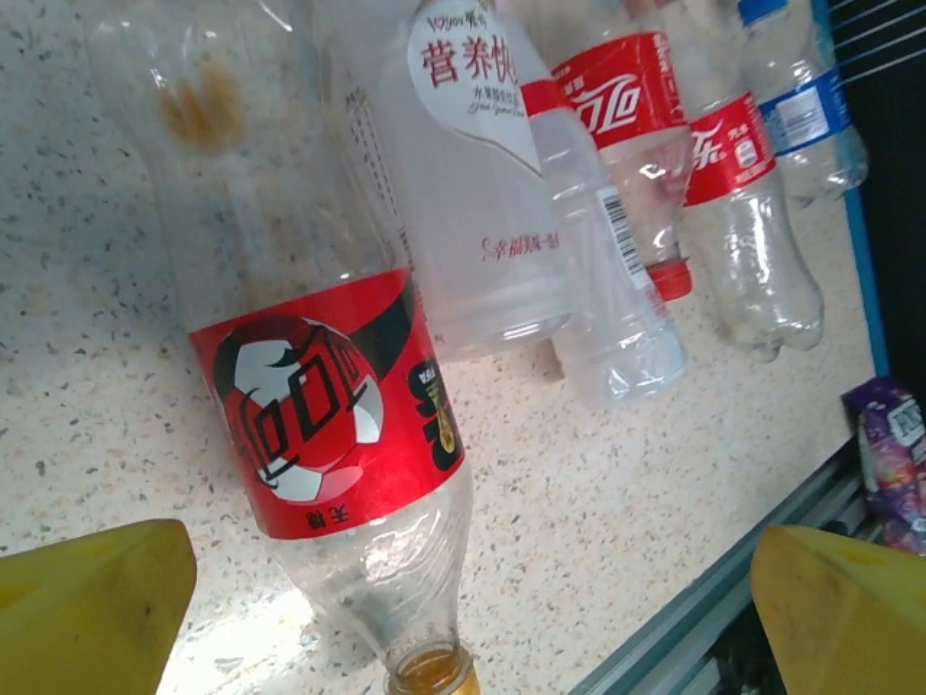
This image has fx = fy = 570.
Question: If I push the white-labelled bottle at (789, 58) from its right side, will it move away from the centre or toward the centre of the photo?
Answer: toward the centre

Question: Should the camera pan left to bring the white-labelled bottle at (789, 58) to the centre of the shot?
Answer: no

